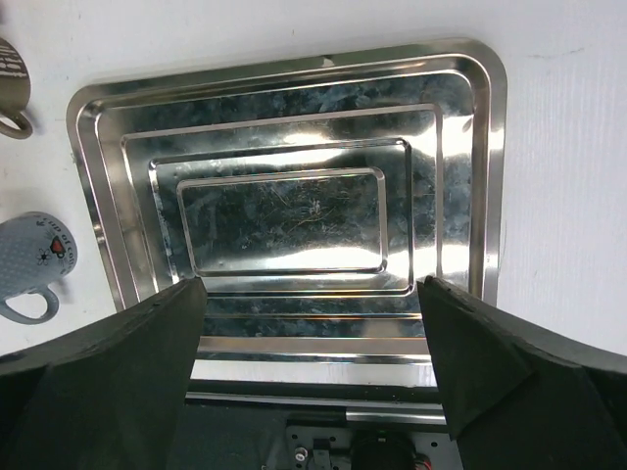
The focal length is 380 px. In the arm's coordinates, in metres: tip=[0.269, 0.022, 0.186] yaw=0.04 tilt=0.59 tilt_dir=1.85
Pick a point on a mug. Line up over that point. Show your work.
Mug: pixel (37, 245)
Where the gripper would land: (347, 197)
Error right in the image ~ -0.270 m
Error up in the image ~ -0.042 m
Image right, in the arm's axes = (cos(yaw), sin(yaw)) = (cos(0.04), sin(0.04)) = (0.999, 0.040)
Image up, in the arm's axes = (-sin(yaw), cos(yaw)) = (-0.040, 0.999)
Move = error right * image right + error up * image up = -0.270 * (0.999, 0.040) + (-0.042) * (-0.040, 0.999) = (-0.268, -0.053) m
Target = tip + move = (0.269, 0.022) + (-0.268, -0.053) = (0.001, -0.031) m
Distance to move = sqrt((-0.268)**2 + (-0.053)**2) = 0.273 m
Lined up before the move (within 0.02 m)? 0.273 >= 0.02, so no
